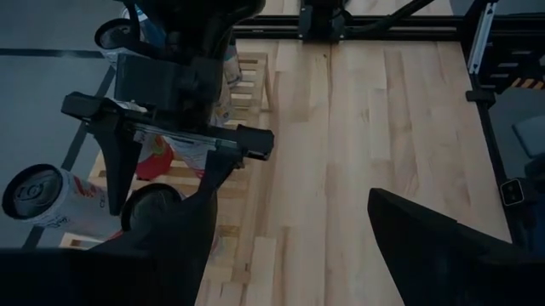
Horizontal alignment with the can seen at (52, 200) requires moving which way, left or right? Looks like left.
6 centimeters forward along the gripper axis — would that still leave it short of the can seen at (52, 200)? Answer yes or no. Yes
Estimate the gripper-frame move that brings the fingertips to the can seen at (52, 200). The gripper should go 21.4 centimeters left, 6.8 centimeters down and 12.3 centimeters forward.
